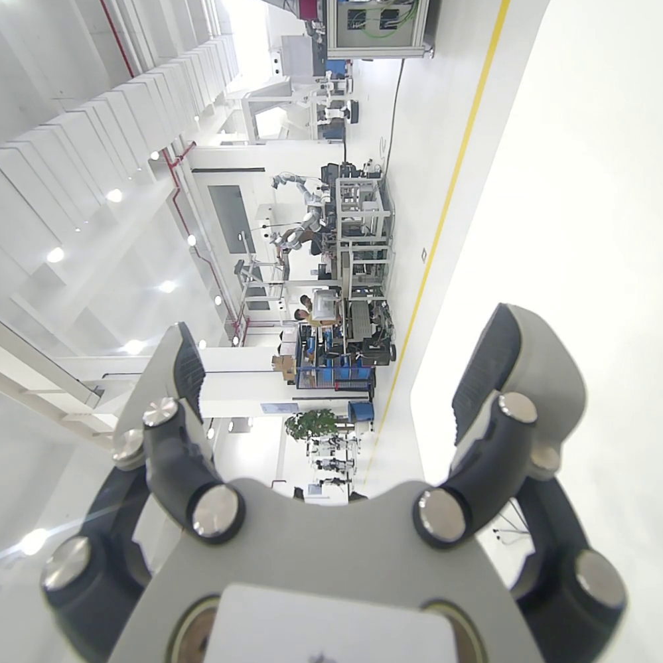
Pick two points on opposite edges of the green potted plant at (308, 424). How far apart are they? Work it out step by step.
Real size ≈ 106.8 cm
Opposite edges: (286, 429), (334, 419)
Size in pixels = √((334 - 286)² + (429 - 419)²) = 49 px
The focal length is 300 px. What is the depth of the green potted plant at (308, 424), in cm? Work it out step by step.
Distance from the camera = focal length × real size / size in pixels = 300 × 106.8 / 49 = 653.9 cm
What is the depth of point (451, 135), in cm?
226.8
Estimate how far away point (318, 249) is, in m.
4.764
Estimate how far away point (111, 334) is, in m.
4.741
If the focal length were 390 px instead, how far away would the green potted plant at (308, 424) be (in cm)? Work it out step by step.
Distance from the camera = focal length × real size / size in pixels = 390 × 106.8 / 49 = 850.0 cm
